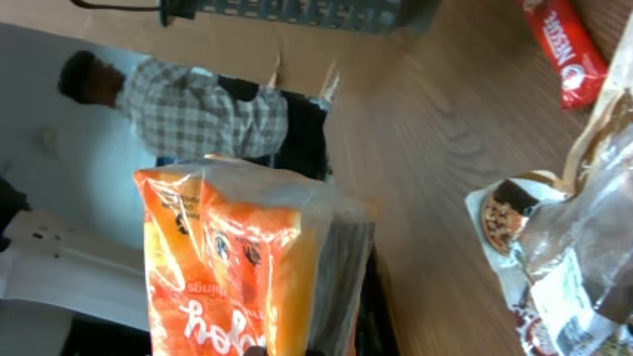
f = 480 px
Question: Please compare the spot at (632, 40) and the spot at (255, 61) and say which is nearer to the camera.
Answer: It's the spot at (632, 40).

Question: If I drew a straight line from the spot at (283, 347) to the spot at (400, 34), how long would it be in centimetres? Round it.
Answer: Approximately 59 cm.

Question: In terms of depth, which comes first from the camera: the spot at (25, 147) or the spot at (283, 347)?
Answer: Closer: the spot at (283, 347)

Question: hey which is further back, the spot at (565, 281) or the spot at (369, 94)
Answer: The farther one is the spot at (369, 94).

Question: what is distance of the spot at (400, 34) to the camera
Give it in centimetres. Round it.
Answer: Roughly 62 cm from the viewpoint.

